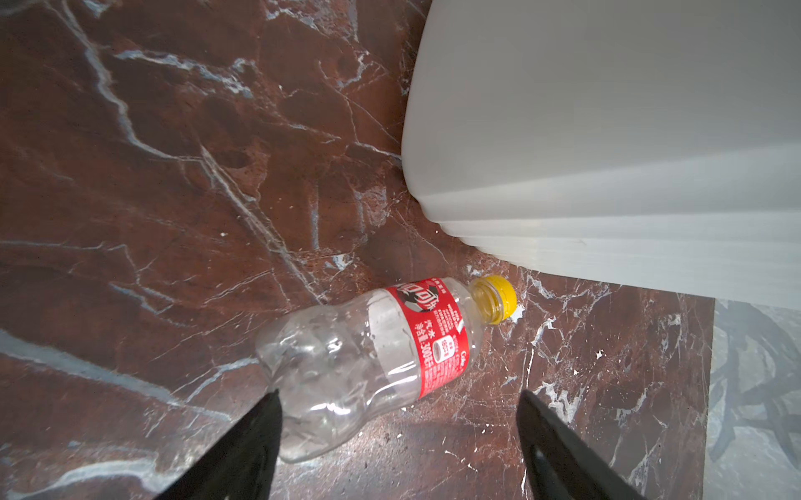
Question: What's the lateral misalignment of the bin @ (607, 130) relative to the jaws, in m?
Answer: 0.06 m right.

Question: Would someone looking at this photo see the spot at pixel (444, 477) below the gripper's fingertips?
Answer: Yes.

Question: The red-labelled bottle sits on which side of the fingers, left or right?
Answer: Left.

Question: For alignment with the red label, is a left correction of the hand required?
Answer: No.

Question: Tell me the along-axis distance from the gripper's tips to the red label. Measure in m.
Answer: About 0.05 m.

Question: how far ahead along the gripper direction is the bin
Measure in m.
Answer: About 0.02 m.

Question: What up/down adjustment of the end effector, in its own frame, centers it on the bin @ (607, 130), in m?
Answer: 0.08 m up.

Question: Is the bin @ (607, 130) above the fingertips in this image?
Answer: Yes.

